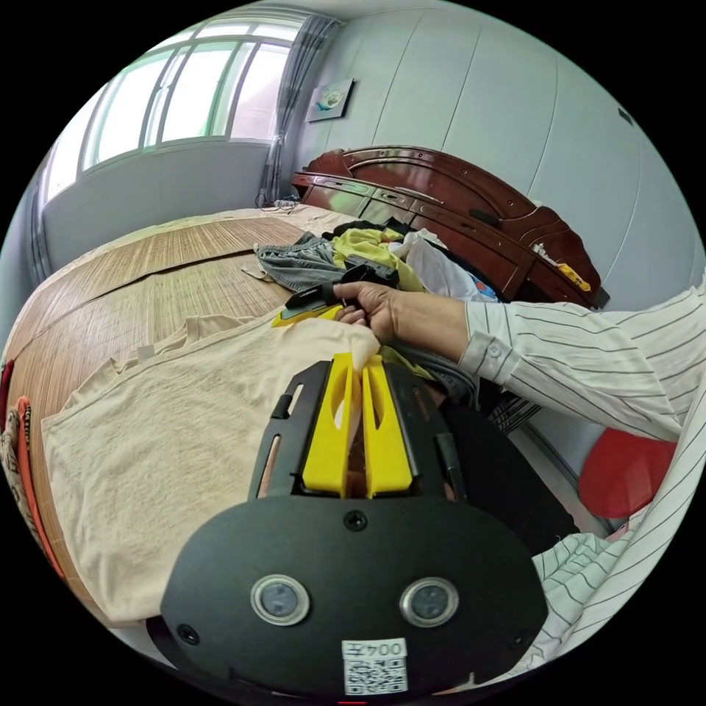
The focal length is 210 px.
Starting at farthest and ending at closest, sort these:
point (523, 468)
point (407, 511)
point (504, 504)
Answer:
1. point (523, 468)
2. point (504, 504)
3. point (407, 511)

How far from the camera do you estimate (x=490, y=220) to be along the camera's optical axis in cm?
82.2

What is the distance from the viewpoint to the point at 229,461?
0.228 metres

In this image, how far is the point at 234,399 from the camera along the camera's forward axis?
0.960ft

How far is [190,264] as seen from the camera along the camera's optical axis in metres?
0.567

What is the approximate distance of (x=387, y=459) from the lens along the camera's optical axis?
68mm

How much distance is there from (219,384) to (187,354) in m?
0.105

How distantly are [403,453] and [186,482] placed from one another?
292 millimetres

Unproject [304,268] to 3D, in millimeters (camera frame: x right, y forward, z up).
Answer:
(-137, 520, 245)

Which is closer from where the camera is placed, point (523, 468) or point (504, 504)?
point (504, 504)

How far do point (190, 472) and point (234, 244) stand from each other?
0.895 metres

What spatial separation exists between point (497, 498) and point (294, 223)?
158.4cm

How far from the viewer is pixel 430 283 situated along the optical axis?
1.799 ft

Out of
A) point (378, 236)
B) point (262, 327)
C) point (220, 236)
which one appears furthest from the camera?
point (220, 236)

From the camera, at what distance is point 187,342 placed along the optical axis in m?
0.342

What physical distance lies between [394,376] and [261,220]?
59.52 inches

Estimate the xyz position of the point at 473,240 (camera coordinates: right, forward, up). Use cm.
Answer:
(61.1, 85.9, 60.9)

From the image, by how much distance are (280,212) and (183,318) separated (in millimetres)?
1416

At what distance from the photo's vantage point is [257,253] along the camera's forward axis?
67.2 centimetres

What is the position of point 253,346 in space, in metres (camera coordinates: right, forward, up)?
(-0.197, 0.375, 0.025)

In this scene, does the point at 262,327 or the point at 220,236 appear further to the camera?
the point at 220,236

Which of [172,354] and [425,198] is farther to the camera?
[425,198]

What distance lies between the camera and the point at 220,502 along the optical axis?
0.187 metres
